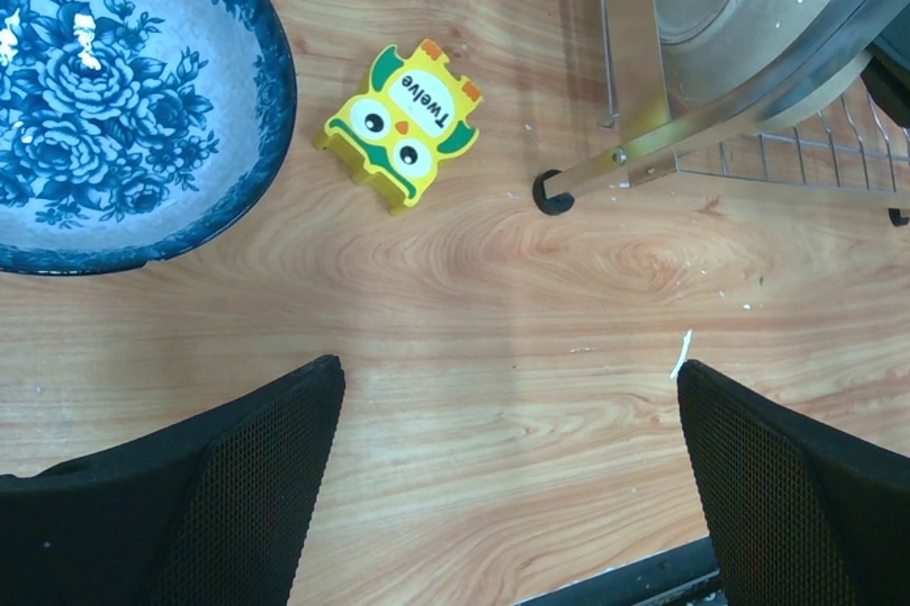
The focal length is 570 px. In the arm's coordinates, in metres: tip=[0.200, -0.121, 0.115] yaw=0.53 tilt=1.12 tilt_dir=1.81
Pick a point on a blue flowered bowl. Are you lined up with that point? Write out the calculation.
Blue flowered bowl: at (75, 121)
Spot straight below the gripper: (377, 375)
Offset right in the picture ≈ -0.113 m
Offset up in the picture ≈ 0.080 m
Picture right, in the arm's axes = (cos(yaw), sin(yaw)) = (cos(0.53), sin(0.53)) = (0.863, 0.506)
Picture up, in the arm's axes = (-sin(yaw), cos(yaw)) = (-0.506, 0.863)
Move = offset right · picture right + offset up · picture up = -0.113 · (0.863, 0.506) + 0.080 · (-0.506, 0.863) = (-0.138, 0.012) m
New position = tip + move = (0.200, -0.121) + (-0.138, 0.012) = (0.062, -0.109) m
Length of the move = √((-0.138)² + 0.012²) = 0.139 m
Lined up (within 0.02 m)? 0.139 ≥ 0.02, so no
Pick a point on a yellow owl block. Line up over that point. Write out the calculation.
Yellow owl block: at (403, 121)
Spot straight below the gripper: (377, 375)
Offset right in the picture ≈ -0.002 m
Offset up in the picture ≈ 0.107 m
Picture right, in the arm's axes = (cos(yaw), sin(yaw)) = (cos(0.53), sin(0.53)) = (0.863, 0.506)
Picture up, in the arm's axes = (-sin(yaw), cos(yaw)) = (-0.506, 0.863)
Move = offset right · picture right + offset up · picture up = -0.002 · (0.863, 0.506) + 0.107 · (-0.506, 0.863) = (-0.056, 0.091) m
New position = tip + move = (0.200, -0.121) + (-0.056, 0.091) = (0.144, -0.030) m
Length of the move = √((-0.056)² + 0.091²) = 0.107 m
Already lined up (within 0.02 m)? 0.107 ≥ 0.02, so no
